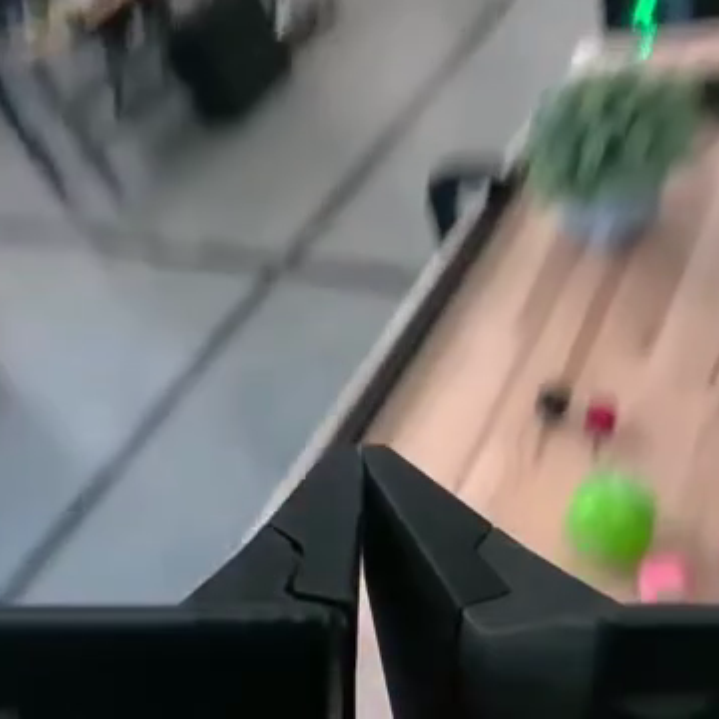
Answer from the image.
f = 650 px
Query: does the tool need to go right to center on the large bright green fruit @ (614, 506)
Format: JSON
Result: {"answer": true}
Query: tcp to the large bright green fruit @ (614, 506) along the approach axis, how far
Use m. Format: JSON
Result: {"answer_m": 0.262}
